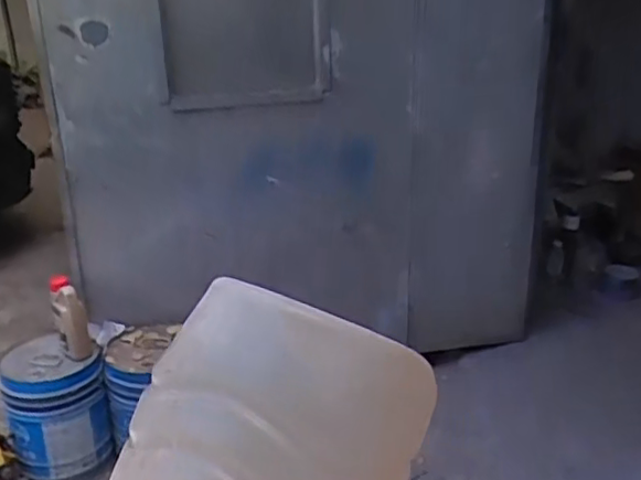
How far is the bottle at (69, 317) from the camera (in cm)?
176.7
